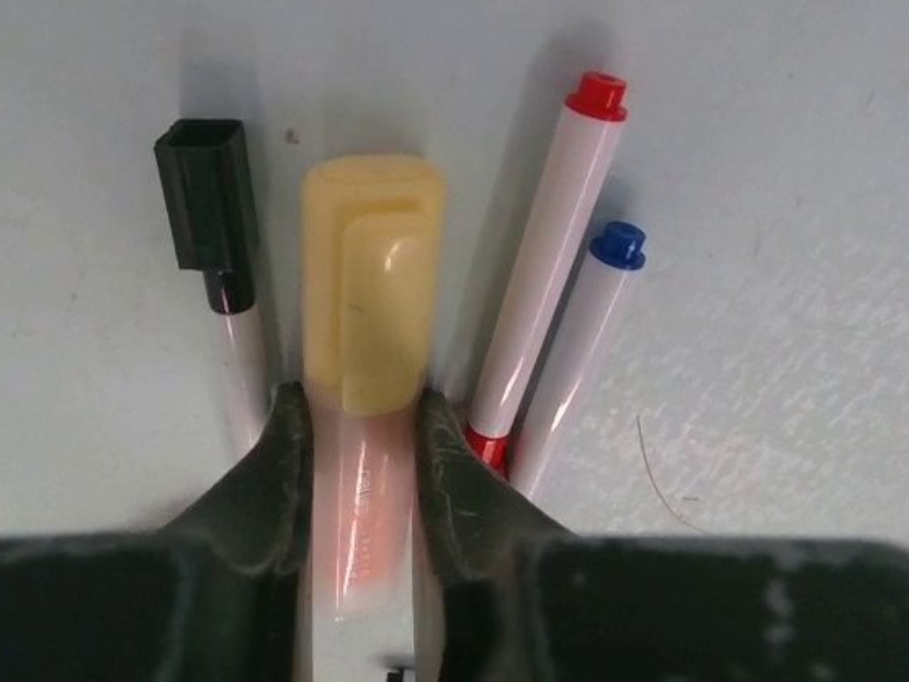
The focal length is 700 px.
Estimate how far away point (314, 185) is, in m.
0.11
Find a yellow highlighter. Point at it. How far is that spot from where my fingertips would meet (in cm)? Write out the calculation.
Where the fingertips would meet: at (378, 402), depth ≈ 14.9 cm
Yellow highlighter: at (375, 193), depth ≈ 10.6 cm
Ahead = object depth − fingertip depth = 10.6 − 14.9 = -4.3 cm
Right of the fingertips ≈ 0.0 cm
Down from the fingertips ≈ -3.6 cm
Distance = √(ahead² + right² + down²) = √((-4.3)² + 0.0² + (-3.6)²) = 5.6 cm
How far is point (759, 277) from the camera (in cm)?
12.7
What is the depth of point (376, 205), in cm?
10.6
